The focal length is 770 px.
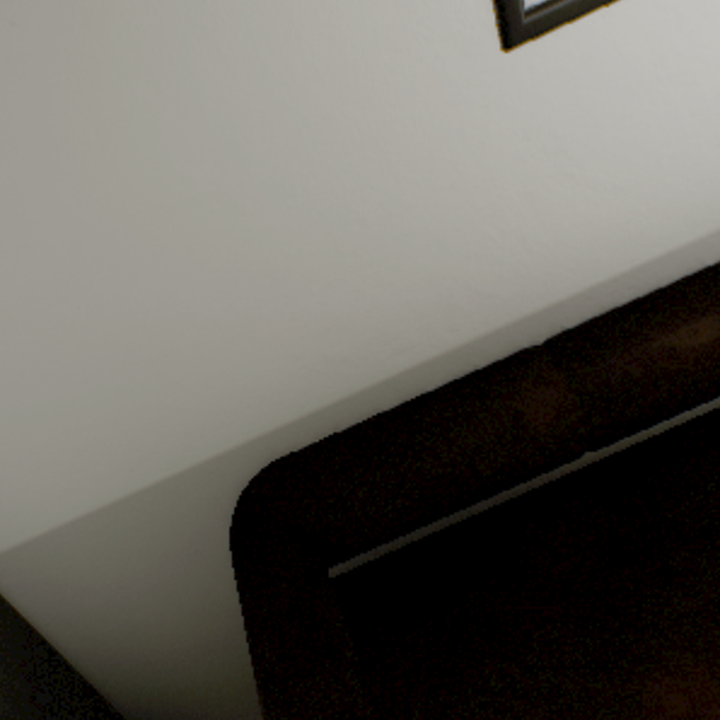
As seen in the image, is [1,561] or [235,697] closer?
[1,561]

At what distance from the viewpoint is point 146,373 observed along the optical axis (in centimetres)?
141

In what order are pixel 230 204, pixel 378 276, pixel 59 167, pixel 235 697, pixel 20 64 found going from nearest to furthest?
1. pixel 20 64
2. pixel 59 167
3. pixel 230 204
4. pixel 378 276
5. pixel 235 697

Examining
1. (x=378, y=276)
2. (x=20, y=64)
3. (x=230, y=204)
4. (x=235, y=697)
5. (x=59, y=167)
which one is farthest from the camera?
(x=235, y=697)

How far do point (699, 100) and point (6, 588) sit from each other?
1629 millimetres

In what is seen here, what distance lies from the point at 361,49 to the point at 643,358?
751 mm

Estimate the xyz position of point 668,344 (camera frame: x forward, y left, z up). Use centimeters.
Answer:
(150, -57, 2)

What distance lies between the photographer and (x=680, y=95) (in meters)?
1.44

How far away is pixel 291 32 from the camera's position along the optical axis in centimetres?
122

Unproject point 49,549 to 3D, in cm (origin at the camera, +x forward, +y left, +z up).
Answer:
(153, 65, -40)

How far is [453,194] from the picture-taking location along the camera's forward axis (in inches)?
55.5

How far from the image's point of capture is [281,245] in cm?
137

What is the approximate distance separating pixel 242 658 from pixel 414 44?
140 centimetres

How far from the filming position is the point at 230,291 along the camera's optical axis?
1.38 m

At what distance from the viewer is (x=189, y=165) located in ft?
4.14

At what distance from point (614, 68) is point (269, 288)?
681 millimetres

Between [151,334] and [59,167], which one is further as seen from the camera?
[151,334]

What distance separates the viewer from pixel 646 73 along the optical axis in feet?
4.62

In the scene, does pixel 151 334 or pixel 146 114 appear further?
pixel 151 334

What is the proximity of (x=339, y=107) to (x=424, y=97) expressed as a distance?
140mm

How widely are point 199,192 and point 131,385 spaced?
0.38m

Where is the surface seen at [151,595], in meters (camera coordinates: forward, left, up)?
(1.66, 0.48, -0.54)

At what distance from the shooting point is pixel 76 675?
1.56 metres
